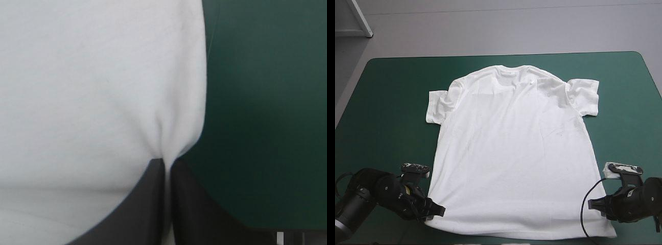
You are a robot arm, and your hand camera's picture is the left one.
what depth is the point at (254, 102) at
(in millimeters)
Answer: 153 mm from the camera.
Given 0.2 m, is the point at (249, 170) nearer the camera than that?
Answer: yes
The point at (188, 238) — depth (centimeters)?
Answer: About 6.2 cm from the camera.
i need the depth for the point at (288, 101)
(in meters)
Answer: Approximately 0.149 m.
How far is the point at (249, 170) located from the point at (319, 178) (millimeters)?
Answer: About 40 mm apart.
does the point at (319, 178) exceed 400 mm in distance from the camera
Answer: no
